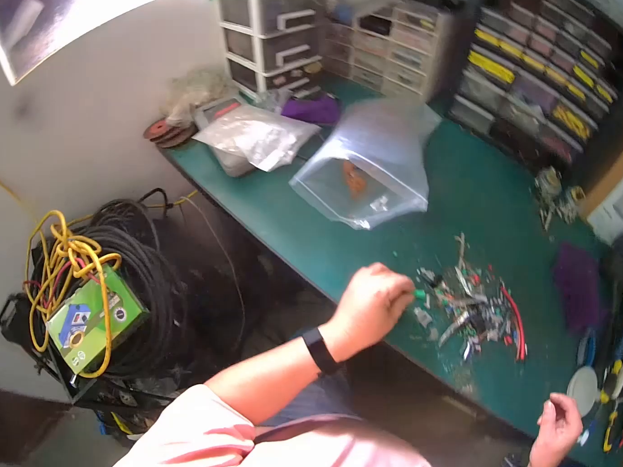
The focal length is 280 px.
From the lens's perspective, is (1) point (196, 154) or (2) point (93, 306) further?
(1) point (196, 154)

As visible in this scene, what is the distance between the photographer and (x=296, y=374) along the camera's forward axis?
306mm

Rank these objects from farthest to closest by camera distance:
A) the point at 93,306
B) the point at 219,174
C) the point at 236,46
the point at 236,46, the point at 219,174, the point at 93,306

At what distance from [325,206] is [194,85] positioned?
18.53 inches

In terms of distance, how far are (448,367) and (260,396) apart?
0.860 ft

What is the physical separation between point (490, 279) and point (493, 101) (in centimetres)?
43.8

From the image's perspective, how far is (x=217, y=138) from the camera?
0.472m

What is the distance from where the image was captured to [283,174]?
1.558ft

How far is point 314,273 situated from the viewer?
0.430 meters

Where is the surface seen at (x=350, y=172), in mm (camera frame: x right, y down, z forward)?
(70, -111, 491)

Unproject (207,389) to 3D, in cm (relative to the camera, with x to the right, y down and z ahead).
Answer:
(-13.0, 19.7, 29.2)

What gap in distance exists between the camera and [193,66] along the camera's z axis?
598 mm

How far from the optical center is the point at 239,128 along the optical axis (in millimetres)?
462

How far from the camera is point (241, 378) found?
11.82 inches

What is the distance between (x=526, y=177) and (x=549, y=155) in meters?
0.087

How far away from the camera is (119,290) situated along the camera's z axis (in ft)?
1.157

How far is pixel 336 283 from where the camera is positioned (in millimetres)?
419

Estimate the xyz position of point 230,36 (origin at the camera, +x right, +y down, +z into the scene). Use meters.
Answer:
(-0.217, -0.514, 0.575)

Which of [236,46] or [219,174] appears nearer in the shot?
[219,174]

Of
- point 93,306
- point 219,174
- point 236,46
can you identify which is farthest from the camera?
point 236,46

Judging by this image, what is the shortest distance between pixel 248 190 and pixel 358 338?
311mm

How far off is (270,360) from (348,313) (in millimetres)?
112
